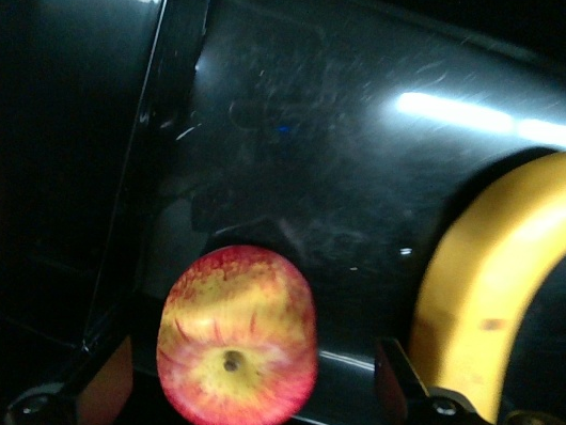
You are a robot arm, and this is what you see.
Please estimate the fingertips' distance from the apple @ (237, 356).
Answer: 1.3 cm
